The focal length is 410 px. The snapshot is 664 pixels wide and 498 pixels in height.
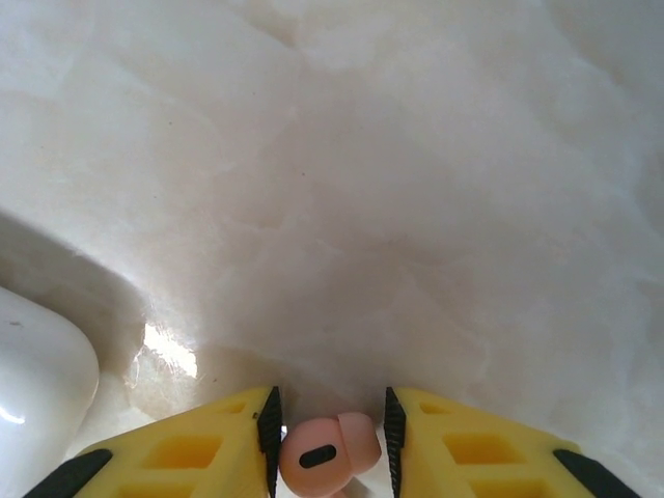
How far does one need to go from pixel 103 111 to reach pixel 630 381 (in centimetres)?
12.7

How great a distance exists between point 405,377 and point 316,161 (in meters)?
0.05

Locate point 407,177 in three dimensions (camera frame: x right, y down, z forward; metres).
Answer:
(0.015, -0.015, 0.081)

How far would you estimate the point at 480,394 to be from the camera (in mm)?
93

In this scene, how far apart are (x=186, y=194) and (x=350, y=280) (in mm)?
38

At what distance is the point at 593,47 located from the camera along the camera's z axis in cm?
7.6

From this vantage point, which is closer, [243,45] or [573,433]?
[243,45]

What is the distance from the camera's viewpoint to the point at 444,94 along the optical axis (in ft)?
0.25

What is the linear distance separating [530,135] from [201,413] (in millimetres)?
83

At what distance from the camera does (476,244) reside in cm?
8.5

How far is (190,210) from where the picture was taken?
8.2 cm

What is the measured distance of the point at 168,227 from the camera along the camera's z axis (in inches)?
3.26

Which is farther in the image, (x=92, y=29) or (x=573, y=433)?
(x=573, y=433)

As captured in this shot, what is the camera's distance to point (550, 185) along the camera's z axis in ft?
0.27

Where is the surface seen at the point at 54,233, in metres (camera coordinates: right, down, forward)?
(-0.057, -0.004, 0.083)

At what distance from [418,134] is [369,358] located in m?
0.05

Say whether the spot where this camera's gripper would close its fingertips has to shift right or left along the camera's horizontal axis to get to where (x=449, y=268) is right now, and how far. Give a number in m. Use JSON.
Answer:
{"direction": "right", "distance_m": 0.024}

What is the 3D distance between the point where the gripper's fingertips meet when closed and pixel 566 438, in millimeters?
56

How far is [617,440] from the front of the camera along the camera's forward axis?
0.316 feet

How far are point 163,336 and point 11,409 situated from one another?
2.8cm

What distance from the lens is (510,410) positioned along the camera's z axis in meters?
0.09

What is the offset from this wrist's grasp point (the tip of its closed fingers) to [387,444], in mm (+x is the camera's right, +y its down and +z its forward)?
(12, 9, 0)

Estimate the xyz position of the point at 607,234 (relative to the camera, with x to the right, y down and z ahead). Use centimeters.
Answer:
(5.7, -0.4, 8.4)
